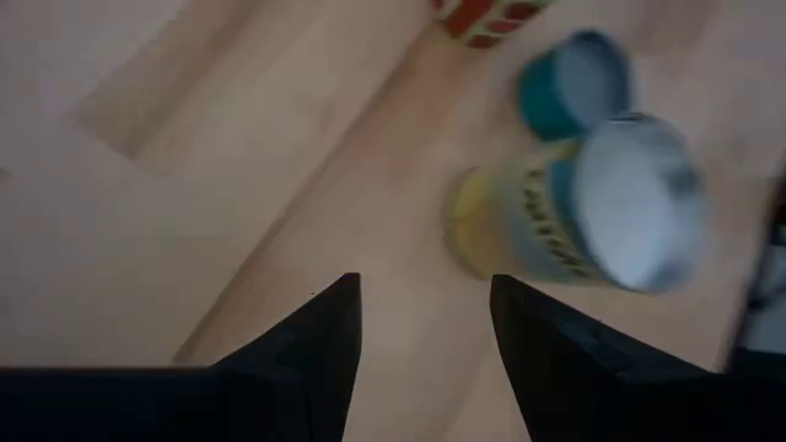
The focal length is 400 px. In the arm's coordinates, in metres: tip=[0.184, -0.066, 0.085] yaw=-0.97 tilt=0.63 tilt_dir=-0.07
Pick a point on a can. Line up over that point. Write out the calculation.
Can: pixel (580, 215)
Spot straight below the gripper: (334, 286)
Offset right in the picture ≈ 0.061 m
Offset up in the picture ≈ 0.026 m
Picture right, in the arm's axes = (cos(yaw), sin(yaw)) = (cos(-0.97), sin(-0.97)) = (0.565, -0.825)
Picture up, in the arm's axes = (-sin(yaw), cos(yaw)) = (0.825, 0.565)
Move = offset right * picture right + offset up * picture up = 0.061 * (0.565, -0.825) + 0.026 * (0.825, 0.565) = (0.056, -0.036) m
Target = tip + move = (0.184, -0.066) + (0.056, -0.036) = (0.240, -0.102) m
Distance to move = sqrt(0.056^2 + (-0.036)^2) = 0.067 m
Lined up before the move (within 0.02 m)? 0.067 >= 0.02, so no
